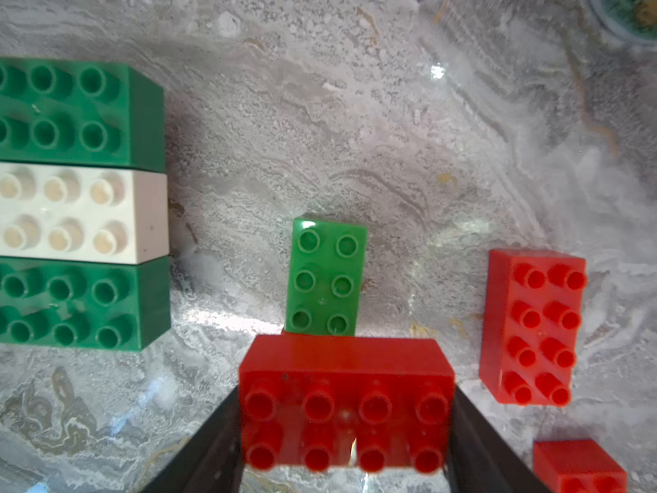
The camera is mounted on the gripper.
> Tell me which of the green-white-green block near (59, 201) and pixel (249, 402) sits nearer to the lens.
pixel (249, 402)
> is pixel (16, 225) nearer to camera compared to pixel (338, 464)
No
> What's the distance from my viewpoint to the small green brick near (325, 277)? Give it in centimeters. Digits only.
11.9
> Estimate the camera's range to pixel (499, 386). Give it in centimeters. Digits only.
12.3
